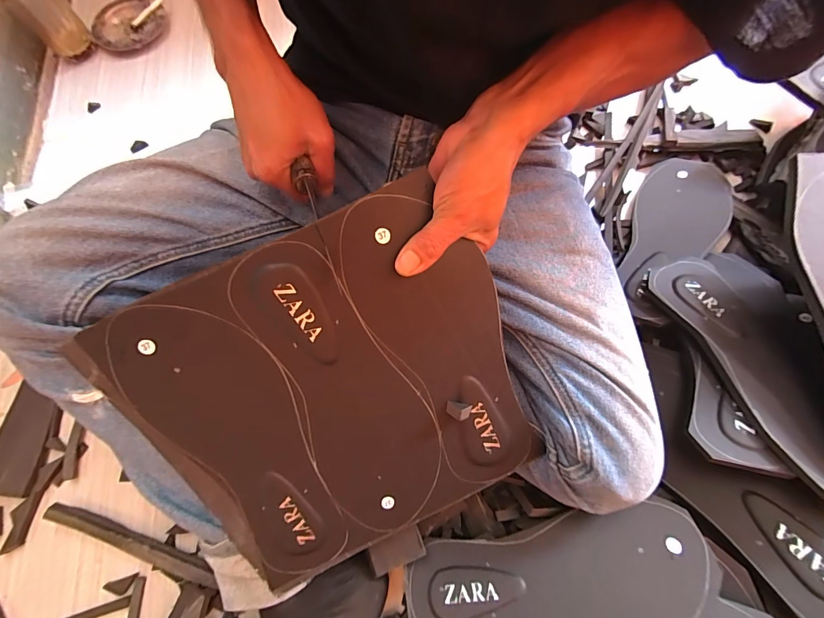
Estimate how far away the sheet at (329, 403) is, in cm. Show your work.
Edges: (129, 422), (484, 255)
Physical size ≈ 29.9 cm
Apparent size = √((484 - 129)² + (422 - 255)²) = 392 px
Focal length ≈ 370 px
Distance = focal length × physical size / apparent size = 370 × 29.9 / 392 = 28.2 cm
